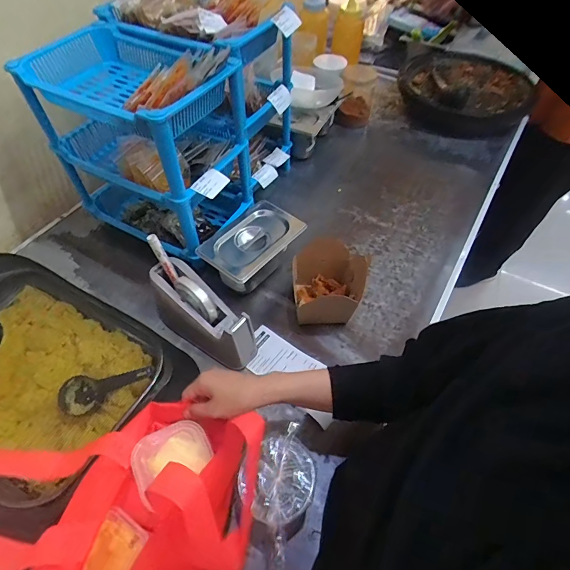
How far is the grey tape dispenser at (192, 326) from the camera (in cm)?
61.0
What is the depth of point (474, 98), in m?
1.01
